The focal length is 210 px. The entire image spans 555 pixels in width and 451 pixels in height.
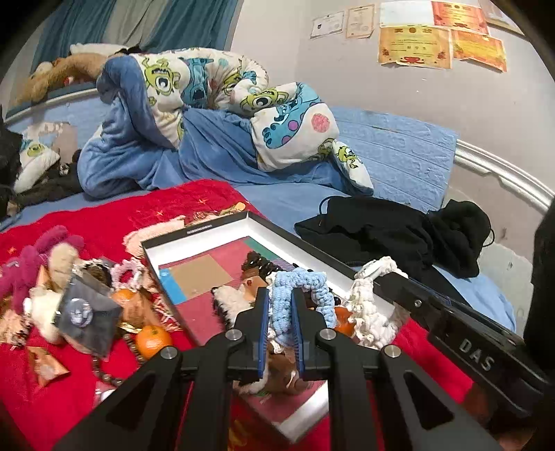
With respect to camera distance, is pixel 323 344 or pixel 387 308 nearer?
pixel 323 344

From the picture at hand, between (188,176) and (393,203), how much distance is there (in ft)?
2.042

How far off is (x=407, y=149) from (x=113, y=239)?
991 mm

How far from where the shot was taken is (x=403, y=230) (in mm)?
341

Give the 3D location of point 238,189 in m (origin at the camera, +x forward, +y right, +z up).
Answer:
(0.653, -0.124, 0.150)

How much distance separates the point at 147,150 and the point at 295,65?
114.1 cm

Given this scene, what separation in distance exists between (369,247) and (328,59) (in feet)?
3.807

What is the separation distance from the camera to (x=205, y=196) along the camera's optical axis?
548 mm

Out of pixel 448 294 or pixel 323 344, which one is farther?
pixel 448 294

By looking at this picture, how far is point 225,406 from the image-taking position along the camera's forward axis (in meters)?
0.044

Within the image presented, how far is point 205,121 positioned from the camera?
697 mm

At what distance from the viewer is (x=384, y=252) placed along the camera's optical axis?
13.44 inches

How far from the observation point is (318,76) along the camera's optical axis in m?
0.968

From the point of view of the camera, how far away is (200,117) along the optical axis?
2.276ft

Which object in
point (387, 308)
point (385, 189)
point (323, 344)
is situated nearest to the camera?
point (323, 344)

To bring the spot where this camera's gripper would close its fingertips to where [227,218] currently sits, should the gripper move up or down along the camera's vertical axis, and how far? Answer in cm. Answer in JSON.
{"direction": "up", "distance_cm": 6.8}

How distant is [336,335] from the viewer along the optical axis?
0.075 metres

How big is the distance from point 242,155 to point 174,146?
0.869 feet

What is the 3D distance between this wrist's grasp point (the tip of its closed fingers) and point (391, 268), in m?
0.092

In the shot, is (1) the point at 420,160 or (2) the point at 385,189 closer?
(1) the point at 420,160

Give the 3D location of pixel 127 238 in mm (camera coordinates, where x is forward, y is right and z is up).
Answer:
(340, -295, -3)

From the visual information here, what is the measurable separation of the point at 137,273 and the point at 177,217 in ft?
0.665

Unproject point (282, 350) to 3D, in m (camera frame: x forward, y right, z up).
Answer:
(0.103, 0.002, -0.061)

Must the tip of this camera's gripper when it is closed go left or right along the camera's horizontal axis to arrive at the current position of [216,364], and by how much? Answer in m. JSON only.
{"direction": "left", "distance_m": 0.020}

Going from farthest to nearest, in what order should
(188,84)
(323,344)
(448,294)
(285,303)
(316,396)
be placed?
(188,84) > (448,294) > (316,396) > (285,303) > (323,344)

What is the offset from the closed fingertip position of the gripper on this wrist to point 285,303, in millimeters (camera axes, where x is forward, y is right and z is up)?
(-16, 4, -2)

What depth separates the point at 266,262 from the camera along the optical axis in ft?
0.872
